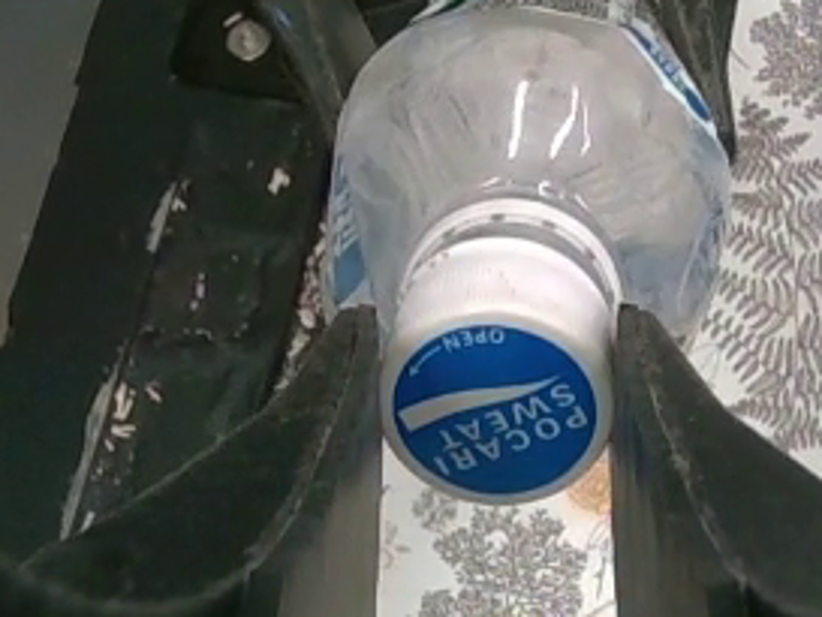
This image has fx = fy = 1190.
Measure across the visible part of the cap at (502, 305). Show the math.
Actual size ≈ 3.8 cm
Edges: (489, 501), (510, 198)
Apparent size = √((510 − 489)² + (501 − 198)²) = 304 px
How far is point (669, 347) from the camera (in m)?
0.126
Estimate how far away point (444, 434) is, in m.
0.140
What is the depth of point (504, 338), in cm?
13.5
